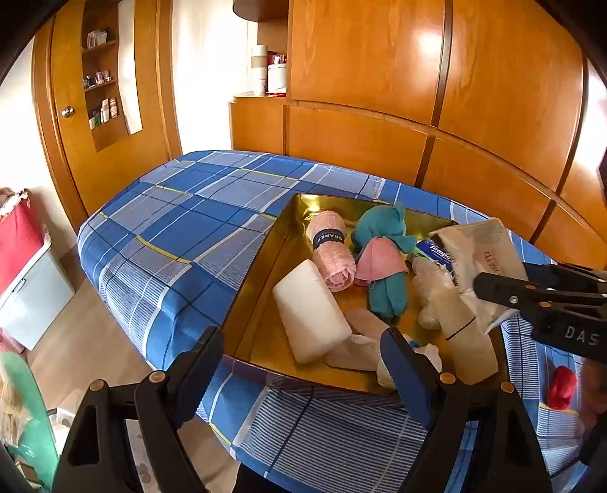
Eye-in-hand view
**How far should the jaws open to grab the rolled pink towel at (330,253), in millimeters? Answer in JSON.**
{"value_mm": 42}

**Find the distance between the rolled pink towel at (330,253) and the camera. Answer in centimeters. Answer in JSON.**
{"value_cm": 25.9}

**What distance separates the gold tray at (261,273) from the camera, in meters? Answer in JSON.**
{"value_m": 0.261}

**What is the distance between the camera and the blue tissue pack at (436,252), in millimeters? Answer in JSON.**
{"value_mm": 285}

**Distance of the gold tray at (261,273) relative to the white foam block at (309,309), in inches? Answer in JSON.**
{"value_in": 3.0}

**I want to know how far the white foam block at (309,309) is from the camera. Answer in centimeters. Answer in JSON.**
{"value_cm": 21.5}

